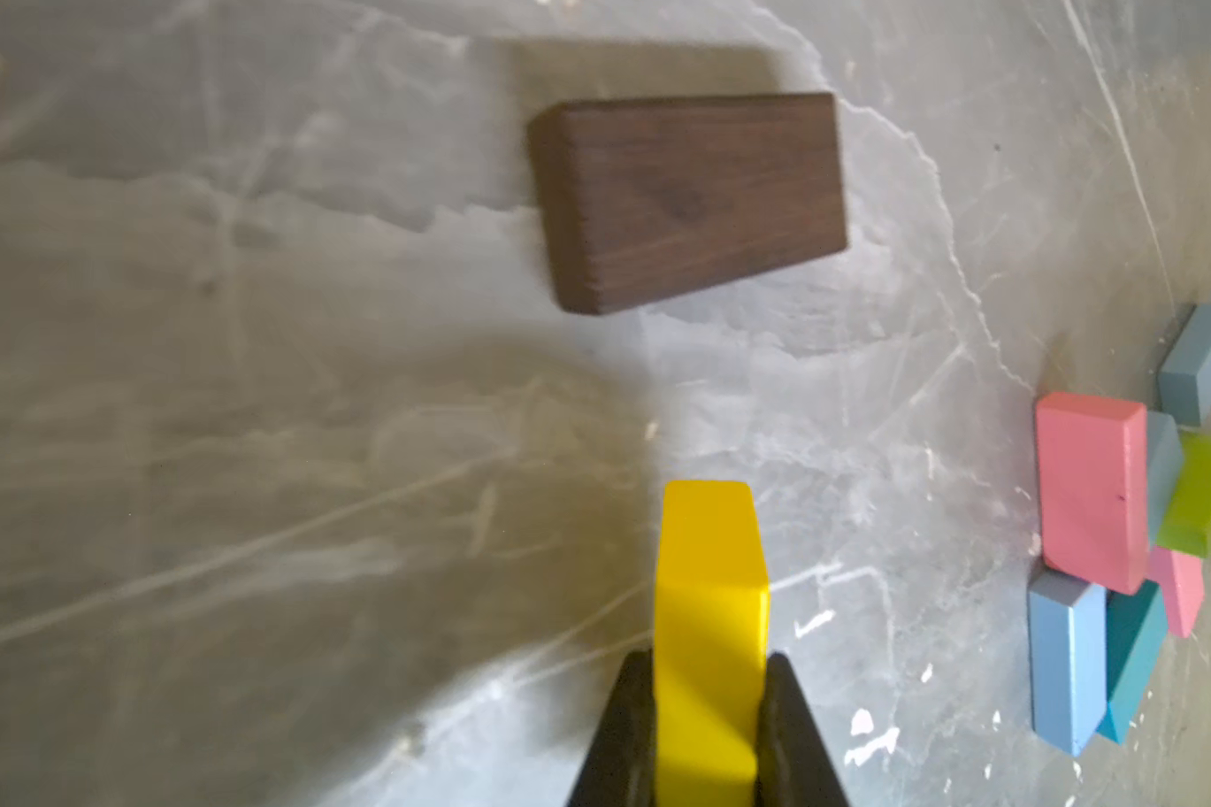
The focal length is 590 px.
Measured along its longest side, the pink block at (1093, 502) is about 62 mm.
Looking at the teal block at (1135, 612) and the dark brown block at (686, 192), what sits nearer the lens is the dark brown block.
